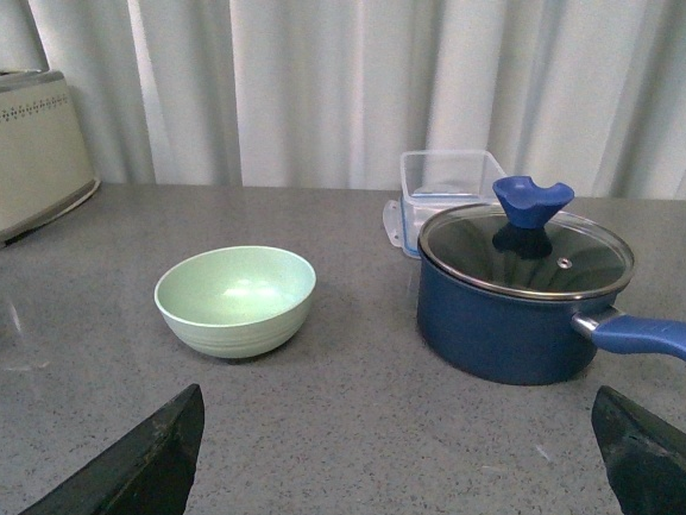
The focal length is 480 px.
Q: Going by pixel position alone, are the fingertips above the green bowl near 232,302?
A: no
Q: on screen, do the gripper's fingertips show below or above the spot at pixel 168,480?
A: above
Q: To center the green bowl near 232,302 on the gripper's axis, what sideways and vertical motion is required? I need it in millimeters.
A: left: 123 mm, then down: 169 mm
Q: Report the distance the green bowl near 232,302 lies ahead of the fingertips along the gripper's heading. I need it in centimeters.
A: approximately 31.4 cm
